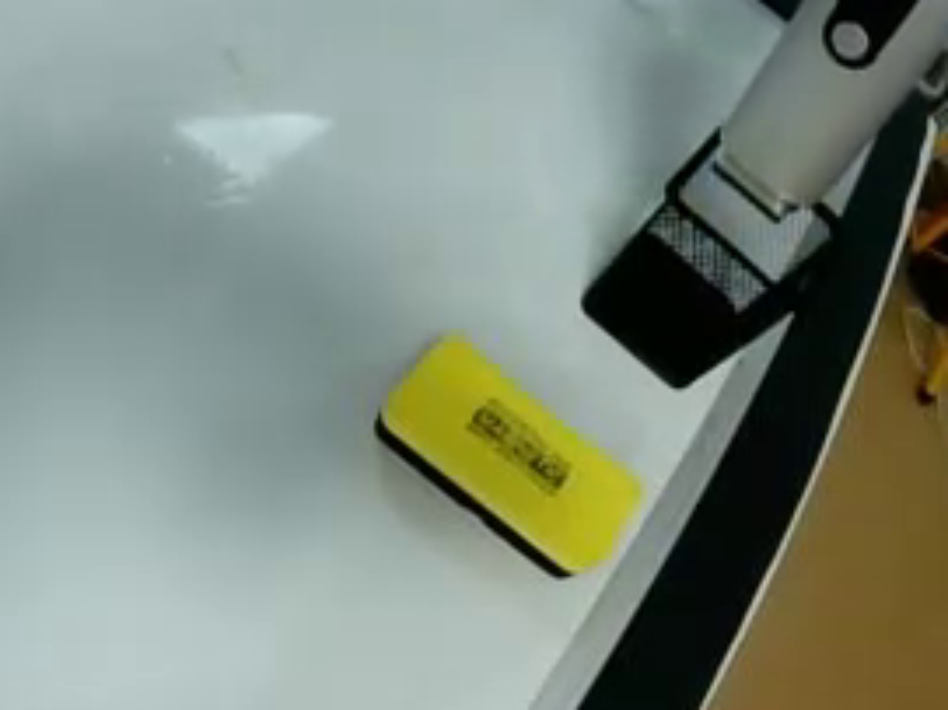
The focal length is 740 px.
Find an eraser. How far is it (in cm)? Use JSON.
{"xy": [512, 449], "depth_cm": 30.2}
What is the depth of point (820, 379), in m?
0.42
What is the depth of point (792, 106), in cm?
23.5
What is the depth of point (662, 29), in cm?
48.6
